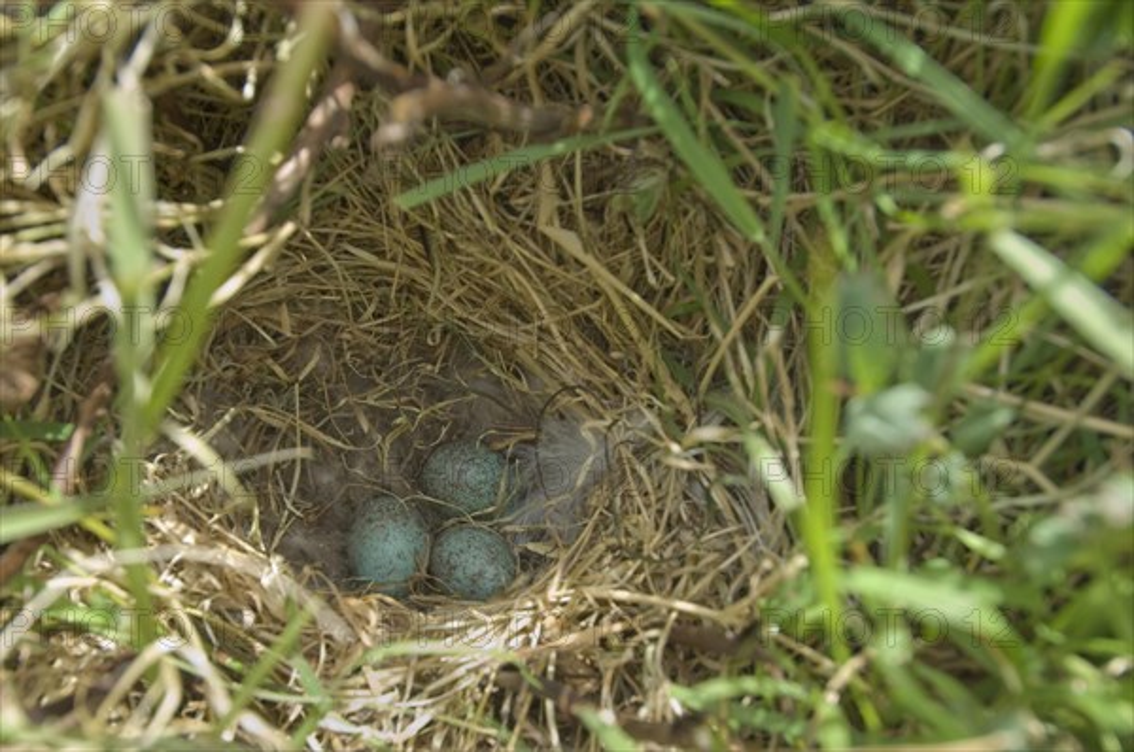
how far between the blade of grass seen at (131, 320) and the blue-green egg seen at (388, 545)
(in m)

0.108 m

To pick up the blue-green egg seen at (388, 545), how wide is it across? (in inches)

0.7 in

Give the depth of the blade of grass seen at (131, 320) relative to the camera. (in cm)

26.4 cm

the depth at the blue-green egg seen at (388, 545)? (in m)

0.357 m

